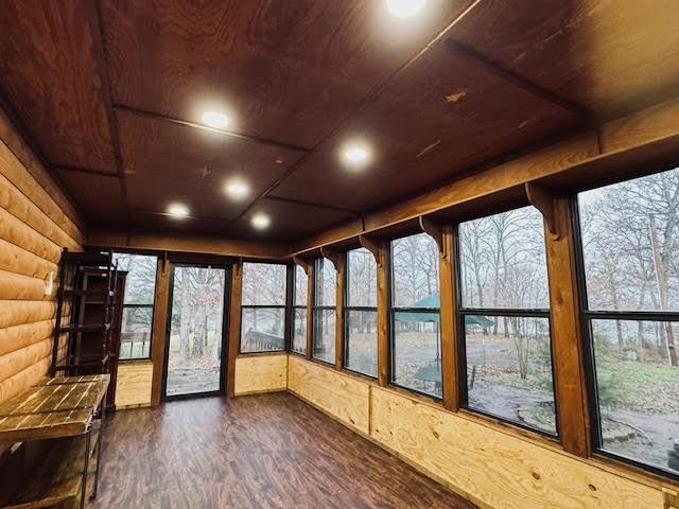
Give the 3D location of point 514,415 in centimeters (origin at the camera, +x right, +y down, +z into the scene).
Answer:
(127, 117, 264)

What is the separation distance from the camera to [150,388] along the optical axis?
516cm

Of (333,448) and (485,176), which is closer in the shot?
(485,176)

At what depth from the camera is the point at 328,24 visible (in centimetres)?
136

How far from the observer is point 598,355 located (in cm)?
220

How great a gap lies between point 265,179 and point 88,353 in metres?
3.12

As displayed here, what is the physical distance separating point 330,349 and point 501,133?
3.77m

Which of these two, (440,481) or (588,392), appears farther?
(440,481)

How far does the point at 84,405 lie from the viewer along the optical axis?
2379mm

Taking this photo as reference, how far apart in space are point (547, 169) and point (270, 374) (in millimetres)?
5098

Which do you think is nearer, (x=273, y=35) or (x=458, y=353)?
(x=273, y=35)

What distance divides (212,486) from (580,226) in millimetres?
3391

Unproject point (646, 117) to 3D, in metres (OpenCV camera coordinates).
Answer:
(1.62, -0.73, 1.91)

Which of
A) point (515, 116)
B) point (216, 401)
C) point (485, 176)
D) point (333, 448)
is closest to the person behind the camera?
point (515, 116)

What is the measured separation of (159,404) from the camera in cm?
520

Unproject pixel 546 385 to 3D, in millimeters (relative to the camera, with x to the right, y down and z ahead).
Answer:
(1415, 894, 2469)

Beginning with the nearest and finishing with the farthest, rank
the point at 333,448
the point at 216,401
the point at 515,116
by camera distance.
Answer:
the point at 515,116 < the point at 333,448 < the point at 216,401

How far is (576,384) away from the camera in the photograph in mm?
2203

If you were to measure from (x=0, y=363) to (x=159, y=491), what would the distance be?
153cm

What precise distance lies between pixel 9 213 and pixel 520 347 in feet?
11.5

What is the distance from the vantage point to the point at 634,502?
1.89m

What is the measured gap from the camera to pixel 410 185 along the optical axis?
323 cm

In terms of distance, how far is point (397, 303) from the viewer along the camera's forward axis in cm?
392
